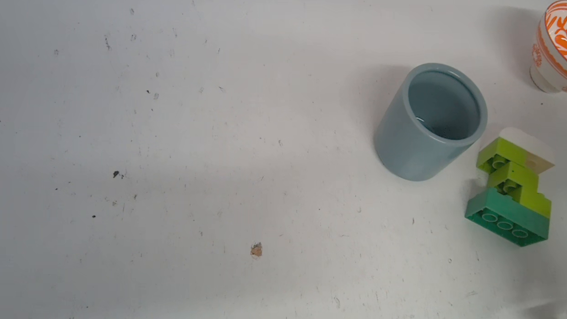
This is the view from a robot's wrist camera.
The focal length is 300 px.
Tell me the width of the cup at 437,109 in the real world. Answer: 7.0 cm
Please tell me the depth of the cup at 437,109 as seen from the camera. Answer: 29.4 cm
